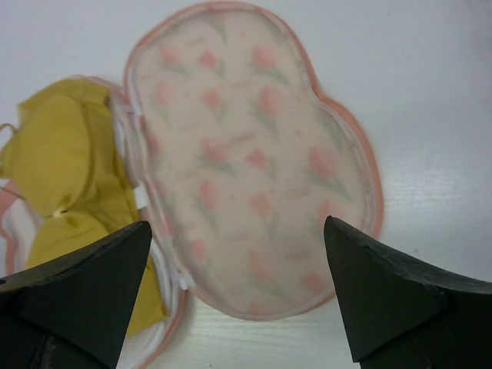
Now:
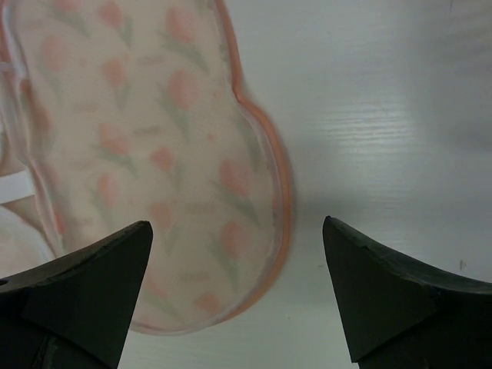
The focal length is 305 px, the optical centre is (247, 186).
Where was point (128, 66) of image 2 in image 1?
[224, 91]
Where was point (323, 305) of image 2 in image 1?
hidden
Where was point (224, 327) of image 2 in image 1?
[330, 305]
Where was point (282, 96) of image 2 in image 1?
[355, 90]
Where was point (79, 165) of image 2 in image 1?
[185, 176]
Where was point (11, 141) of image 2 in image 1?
[129, 164]
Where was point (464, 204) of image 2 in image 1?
out of view
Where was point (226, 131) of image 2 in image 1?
[310, 125]
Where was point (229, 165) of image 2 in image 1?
[317, 153]
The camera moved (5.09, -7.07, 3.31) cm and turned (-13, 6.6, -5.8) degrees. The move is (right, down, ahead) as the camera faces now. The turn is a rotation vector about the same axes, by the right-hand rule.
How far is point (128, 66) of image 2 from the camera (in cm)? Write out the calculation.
In image 1: (224, 91)
Lens distortion: small
With the camera's turn undone = (224, 91) rotated by (13, -6.6, 5.8) degrees = (198, 2)
Disparity in x = 198 - 128 = 70 px
Pixels from centre = 198 - 247 = -49 px
Depth = (focal length * move right - pixels from centre * move ahead) / disparity = (305 * 5.09 - (-49) * 3.31) / 70 = (1552.45 - (-162.19)) / 70 = 1714.64 / 70 = 24.5 cm
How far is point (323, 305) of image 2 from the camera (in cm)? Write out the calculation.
In image 1: hidden, so can't triangulate
Depth by eye ≈ 22.7 cm
